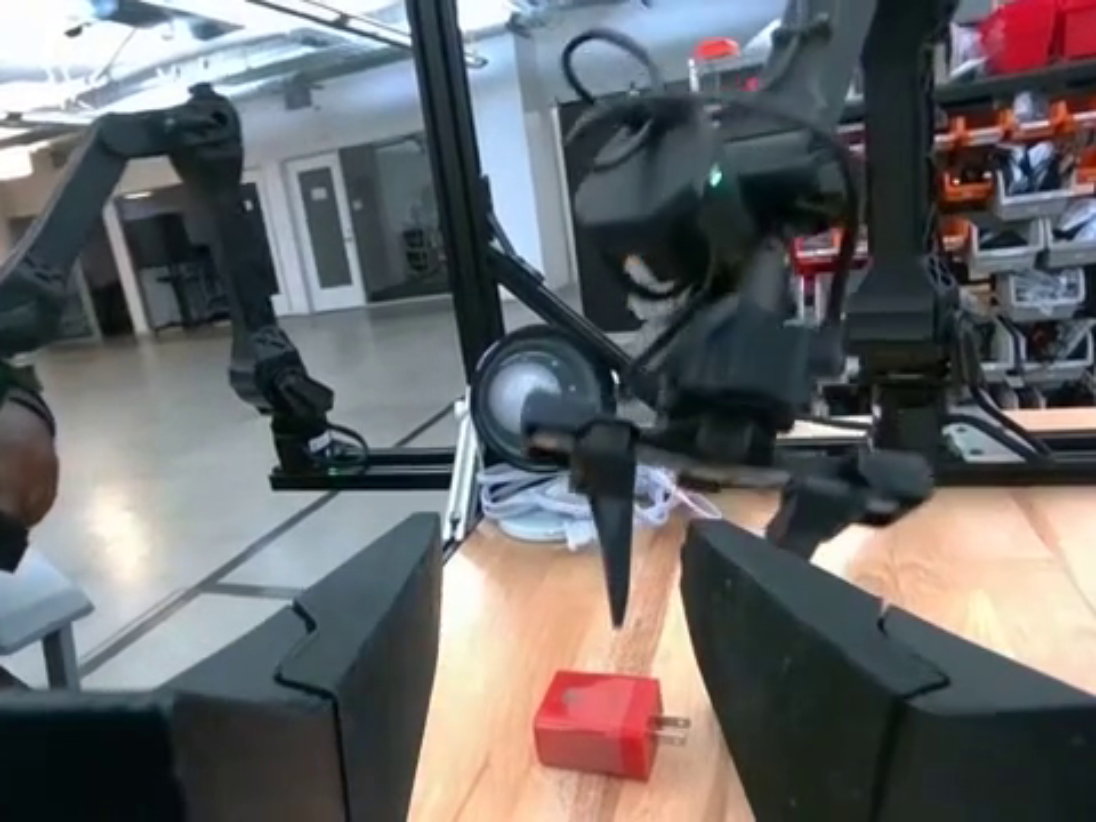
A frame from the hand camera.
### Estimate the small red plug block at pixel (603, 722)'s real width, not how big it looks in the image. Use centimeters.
Approximately 4.6 centimeters

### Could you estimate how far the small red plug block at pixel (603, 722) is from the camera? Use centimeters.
Approximately 35.5 centimeters

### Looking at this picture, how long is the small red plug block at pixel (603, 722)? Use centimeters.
Approximately 7.6 centimeters

